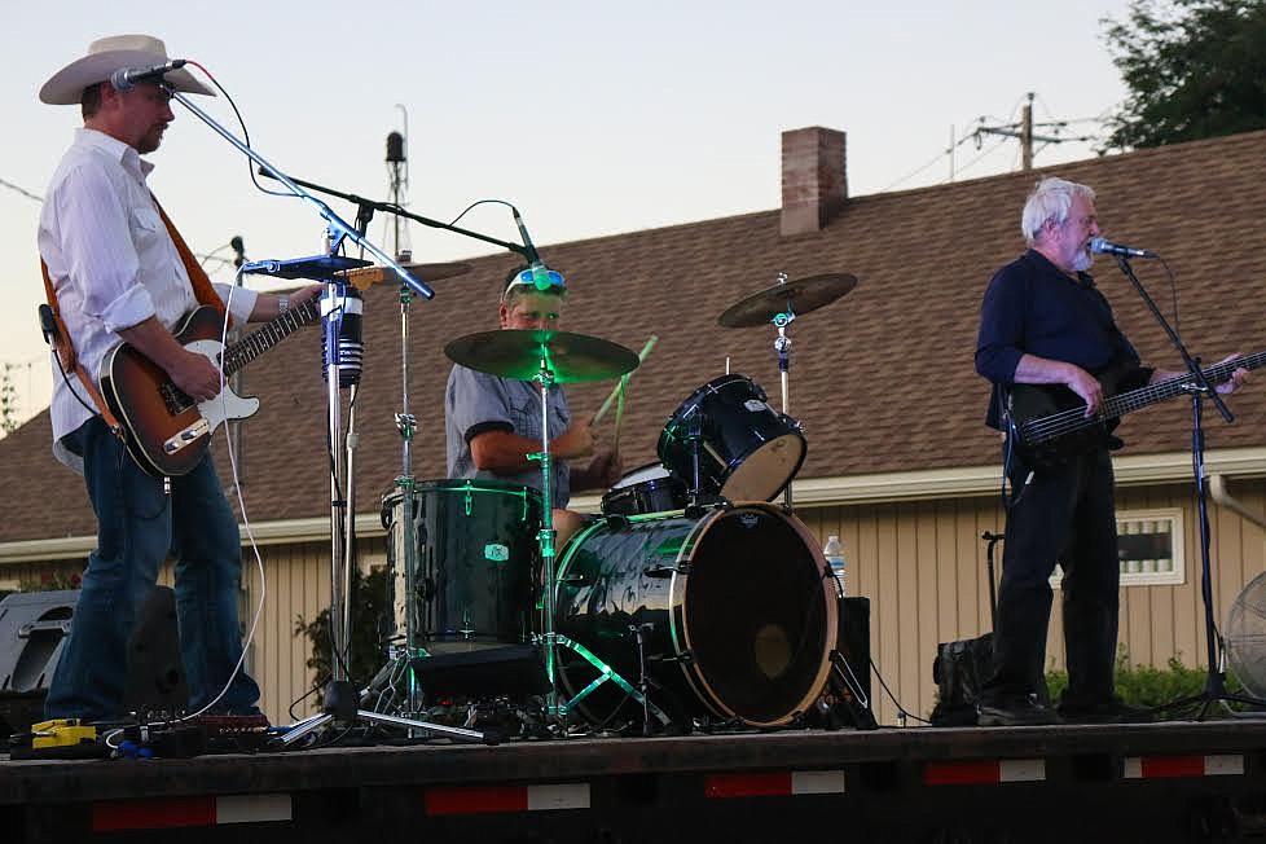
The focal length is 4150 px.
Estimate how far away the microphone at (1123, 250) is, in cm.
1488.7
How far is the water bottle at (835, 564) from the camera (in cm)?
1707.0
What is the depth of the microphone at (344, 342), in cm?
1248.4
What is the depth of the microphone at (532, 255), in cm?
1433.6
